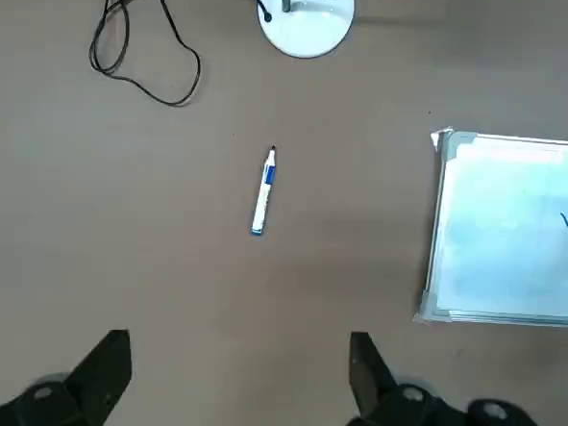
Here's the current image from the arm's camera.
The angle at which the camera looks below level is 83°.
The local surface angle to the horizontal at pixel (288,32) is 7°.
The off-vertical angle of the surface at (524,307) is 89°.
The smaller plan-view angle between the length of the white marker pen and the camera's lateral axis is 78°.
